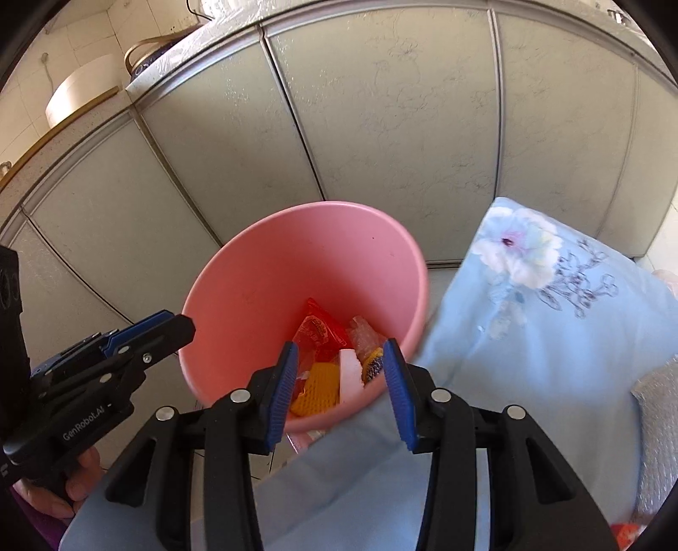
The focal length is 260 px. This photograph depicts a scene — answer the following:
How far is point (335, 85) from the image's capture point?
37.1cm

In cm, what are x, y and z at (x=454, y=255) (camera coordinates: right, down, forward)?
(31.5, -6.6, 67.0)

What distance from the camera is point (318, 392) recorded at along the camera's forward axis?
30.4 cm

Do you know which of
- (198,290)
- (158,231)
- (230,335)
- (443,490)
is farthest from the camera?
(158,231)

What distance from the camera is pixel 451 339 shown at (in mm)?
153

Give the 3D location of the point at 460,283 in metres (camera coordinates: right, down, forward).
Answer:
(0.086, 0.003, 0.174)

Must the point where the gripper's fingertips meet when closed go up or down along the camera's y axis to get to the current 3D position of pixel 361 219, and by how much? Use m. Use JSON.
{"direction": "up", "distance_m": 0.095}

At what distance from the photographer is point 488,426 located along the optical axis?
0.064m

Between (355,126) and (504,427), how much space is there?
1.654 ft

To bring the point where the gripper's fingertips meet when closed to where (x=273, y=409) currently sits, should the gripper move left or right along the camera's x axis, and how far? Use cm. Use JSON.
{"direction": "left", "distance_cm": 2.3}

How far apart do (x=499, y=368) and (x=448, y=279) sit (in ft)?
1.941

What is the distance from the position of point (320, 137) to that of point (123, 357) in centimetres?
49.6

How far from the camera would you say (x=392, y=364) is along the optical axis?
0.103 meters

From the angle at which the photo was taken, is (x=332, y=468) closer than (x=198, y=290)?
Yes

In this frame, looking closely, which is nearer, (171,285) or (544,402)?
(544,402)

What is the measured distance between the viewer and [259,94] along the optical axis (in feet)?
1.285

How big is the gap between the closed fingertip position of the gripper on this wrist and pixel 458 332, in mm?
79

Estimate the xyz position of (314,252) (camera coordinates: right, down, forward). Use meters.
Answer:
(-0.031, -0.033, 0.309)

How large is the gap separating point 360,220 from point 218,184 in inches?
19.62

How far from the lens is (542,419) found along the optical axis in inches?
4.17

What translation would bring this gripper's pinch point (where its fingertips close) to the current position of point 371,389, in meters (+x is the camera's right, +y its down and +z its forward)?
(0.017, 0.025, 0.009)

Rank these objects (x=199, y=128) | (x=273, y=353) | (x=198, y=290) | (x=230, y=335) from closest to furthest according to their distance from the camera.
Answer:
(x=198, y=290), (x=230, y=335), (x=273, y=353), (x=199, y=128)

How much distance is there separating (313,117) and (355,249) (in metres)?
0.318

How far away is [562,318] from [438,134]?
0.414 m

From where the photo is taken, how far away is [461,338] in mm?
152

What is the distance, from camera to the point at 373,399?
5.45 inches

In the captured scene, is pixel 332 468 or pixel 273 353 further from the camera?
pixel 273 353
